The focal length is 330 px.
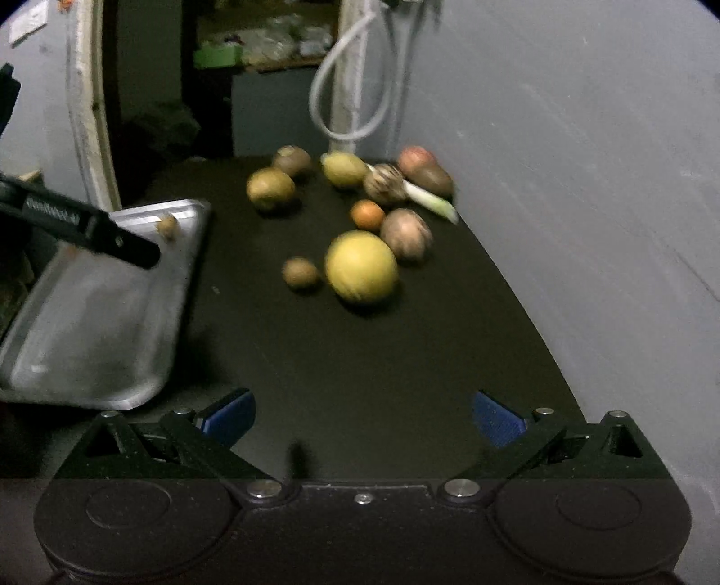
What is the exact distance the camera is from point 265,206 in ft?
1.204

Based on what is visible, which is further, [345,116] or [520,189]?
[345,116]

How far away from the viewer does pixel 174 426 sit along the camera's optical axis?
0.077 metres

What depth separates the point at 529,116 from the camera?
270mm

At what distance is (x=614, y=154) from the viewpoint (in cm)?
17.8

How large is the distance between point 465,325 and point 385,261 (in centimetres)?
9.0

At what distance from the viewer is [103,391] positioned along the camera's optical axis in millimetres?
189

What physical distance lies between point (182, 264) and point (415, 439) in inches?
9.89

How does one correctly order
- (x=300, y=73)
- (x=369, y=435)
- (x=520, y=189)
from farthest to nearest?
(x=300, y=73) → (x=520, y=189) → (x=369, y=435)

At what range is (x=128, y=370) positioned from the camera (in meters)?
0.208

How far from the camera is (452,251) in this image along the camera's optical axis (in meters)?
0.368

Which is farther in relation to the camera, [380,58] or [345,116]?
[345,116]

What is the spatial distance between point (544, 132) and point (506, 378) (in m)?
0.229

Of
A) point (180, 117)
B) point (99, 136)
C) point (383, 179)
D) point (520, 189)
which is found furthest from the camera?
point (180, 117)

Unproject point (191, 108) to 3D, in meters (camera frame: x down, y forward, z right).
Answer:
(-1.037, 1.339, -0.886)

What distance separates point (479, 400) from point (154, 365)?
0.223 metres

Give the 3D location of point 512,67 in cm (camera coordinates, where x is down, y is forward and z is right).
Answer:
(-26.9, 27.5, 16.5)

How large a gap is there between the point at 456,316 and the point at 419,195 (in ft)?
0.713

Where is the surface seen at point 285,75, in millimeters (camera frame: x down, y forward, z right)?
(-807, 930, -271)

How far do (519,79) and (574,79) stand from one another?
0.300 ft

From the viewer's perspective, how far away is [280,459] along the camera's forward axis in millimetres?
182

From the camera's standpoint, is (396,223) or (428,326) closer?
(428,326)

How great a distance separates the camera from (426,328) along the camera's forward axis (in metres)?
0.275
